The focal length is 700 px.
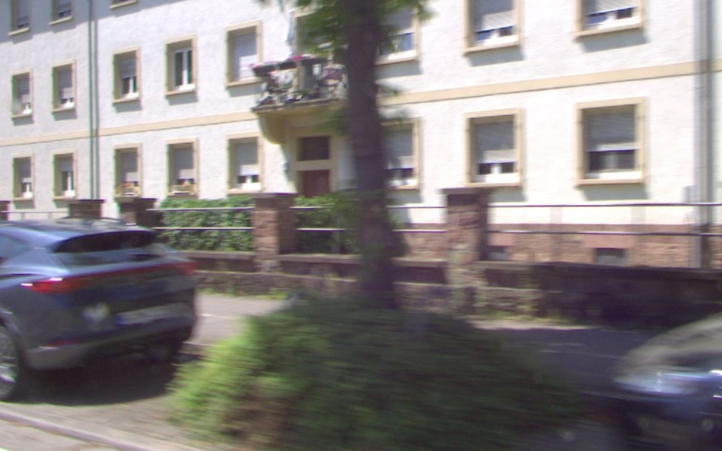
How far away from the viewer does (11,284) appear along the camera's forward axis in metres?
6.50

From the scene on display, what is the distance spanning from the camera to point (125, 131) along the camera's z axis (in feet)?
78.7

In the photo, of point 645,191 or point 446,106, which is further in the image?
point 446,106

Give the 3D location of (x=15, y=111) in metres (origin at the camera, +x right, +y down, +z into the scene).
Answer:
(-12.94, -4.18, 28.25)

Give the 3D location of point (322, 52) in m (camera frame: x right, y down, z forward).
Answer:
(-0.41, -1.86, 7.91)

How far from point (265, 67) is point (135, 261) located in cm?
1253

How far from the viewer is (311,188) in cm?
1925

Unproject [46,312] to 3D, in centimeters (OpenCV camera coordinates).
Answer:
(-261, 70, 627)

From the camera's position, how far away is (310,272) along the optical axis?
10.9 metres

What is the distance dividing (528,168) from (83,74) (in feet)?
56.4

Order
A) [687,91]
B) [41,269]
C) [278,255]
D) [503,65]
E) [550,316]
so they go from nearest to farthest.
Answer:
[41,269], [550,316], [278,255], [687,91], [503,65]

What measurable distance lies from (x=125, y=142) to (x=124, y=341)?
61.2 ft

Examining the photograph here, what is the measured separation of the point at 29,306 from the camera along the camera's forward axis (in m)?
6.34

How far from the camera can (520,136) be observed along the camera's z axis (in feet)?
49.5

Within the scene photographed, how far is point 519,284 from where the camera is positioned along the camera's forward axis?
28.5 ft

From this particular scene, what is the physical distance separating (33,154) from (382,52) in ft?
83.2

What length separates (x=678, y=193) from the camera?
13.0 meters

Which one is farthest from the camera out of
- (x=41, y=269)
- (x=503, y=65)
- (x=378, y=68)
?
(x=503, y=65)

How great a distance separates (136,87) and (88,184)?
3.64 m

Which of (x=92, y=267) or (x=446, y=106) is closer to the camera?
(x=92, y=267)

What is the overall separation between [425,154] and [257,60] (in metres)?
6.49

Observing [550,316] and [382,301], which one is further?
[550,316]

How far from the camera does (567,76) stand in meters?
14.4
